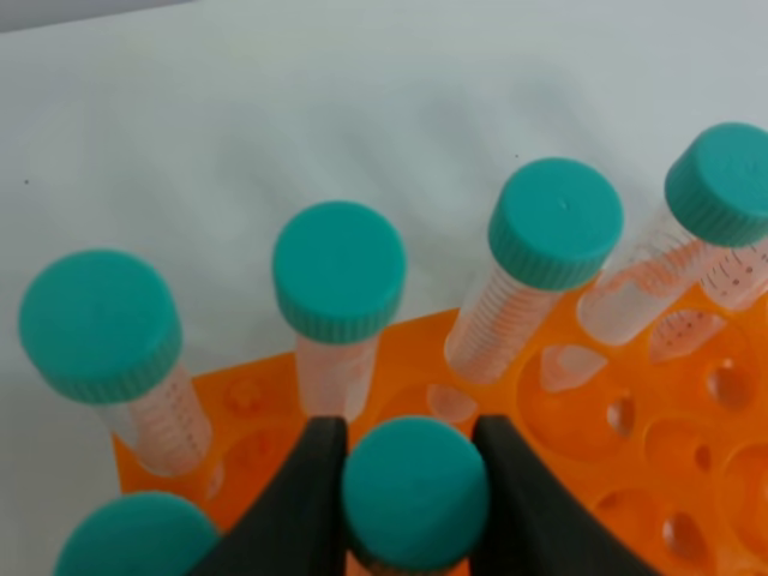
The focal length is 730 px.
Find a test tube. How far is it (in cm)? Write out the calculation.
Pixel: (414, 492)
Endpoints: (341, 496), (489, 496)
Size in the image = 489 - 341 = 148 px
Actual size: about 1.9 cm
Distance from the camera = focal length * actual size / size in the image = 730 * 1.9 / 148 = 9.4 cm
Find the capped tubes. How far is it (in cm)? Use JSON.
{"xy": [336, 270], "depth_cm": 10.8}
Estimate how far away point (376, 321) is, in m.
0.110
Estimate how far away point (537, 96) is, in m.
0.296
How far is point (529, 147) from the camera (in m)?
0.282
